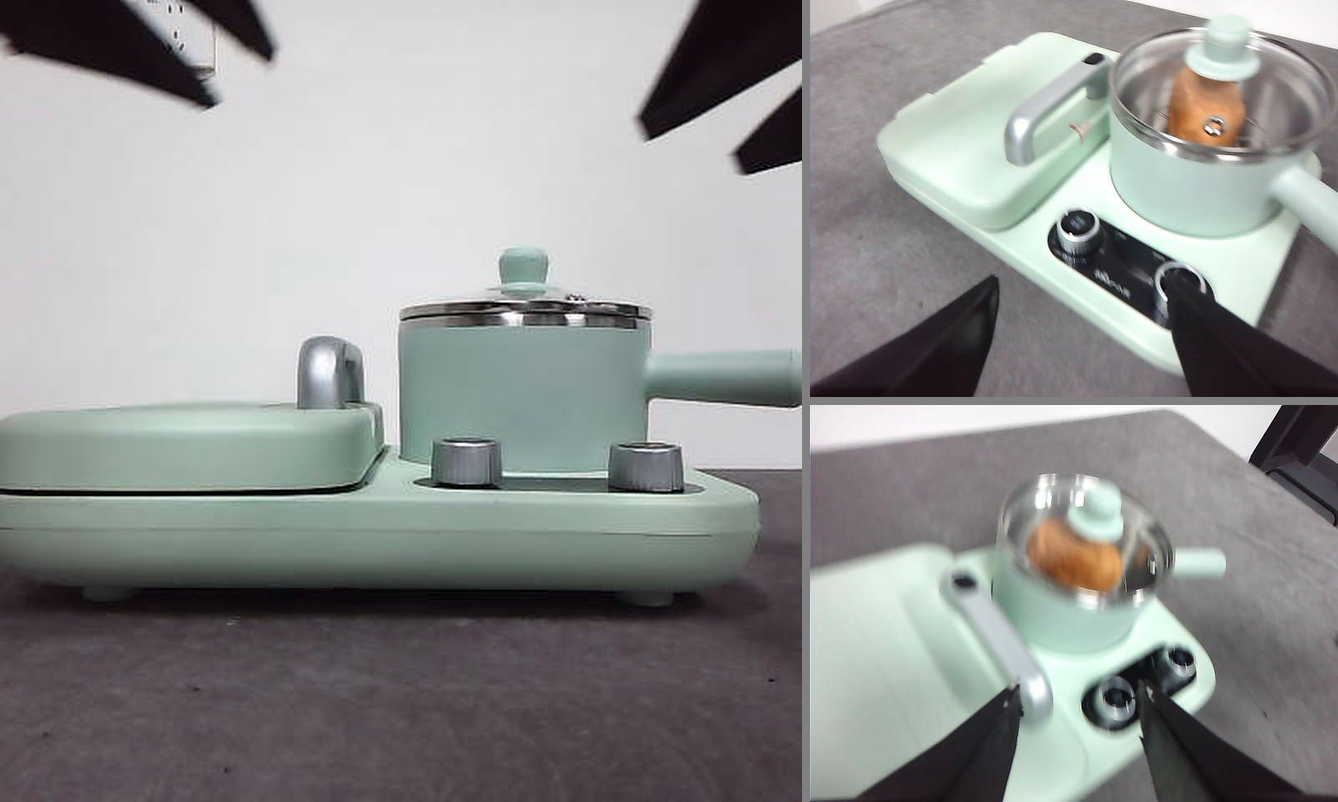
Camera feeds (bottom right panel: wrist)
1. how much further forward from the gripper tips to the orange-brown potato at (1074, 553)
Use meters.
Roughly 0.214 m ahead of the tips.
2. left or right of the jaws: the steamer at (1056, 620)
Looks like left.
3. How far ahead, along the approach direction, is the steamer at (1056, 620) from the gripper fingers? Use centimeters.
About 17.7 cm along the axis.
